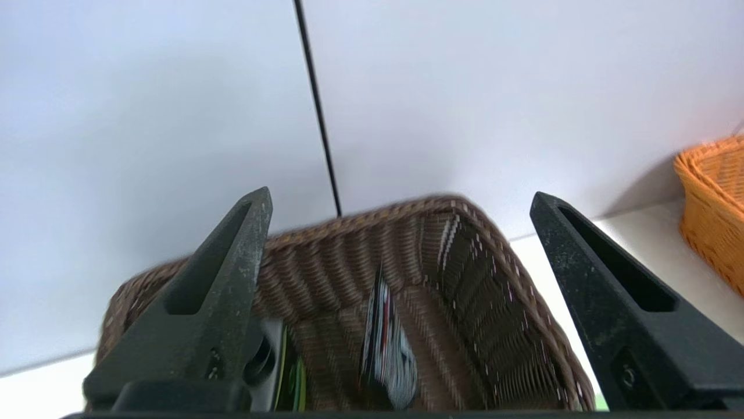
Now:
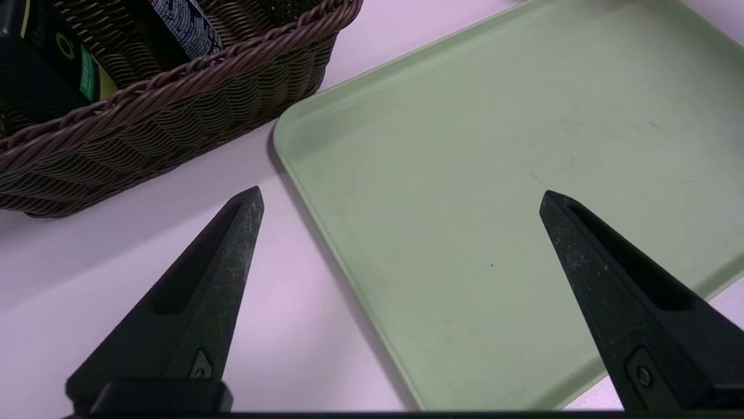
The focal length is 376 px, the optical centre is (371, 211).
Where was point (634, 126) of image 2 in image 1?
out of view
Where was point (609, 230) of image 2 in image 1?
on the gripper
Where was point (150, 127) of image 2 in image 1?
out of view
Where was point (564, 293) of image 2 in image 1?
out of view
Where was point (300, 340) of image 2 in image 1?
out of view
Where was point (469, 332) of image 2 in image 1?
out of view
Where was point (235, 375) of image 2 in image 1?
out of view
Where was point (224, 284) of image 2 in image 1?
on the gripper
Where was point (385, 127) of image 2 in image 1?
out of view
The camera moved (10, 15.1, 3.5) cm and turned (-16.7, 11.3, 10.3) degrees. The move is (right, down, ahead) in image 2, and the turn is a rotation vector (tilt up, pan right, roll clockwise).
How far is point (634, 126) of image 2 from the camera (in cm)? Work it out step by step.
Same point in image 1: out of view, so can't triangulate
Depth ~ 29.6 cm
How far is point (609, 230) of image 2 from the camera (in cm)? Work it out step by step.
Same point in image 1: it moves with the camera, so can't triangulate
Depth ~ 9.6 cm
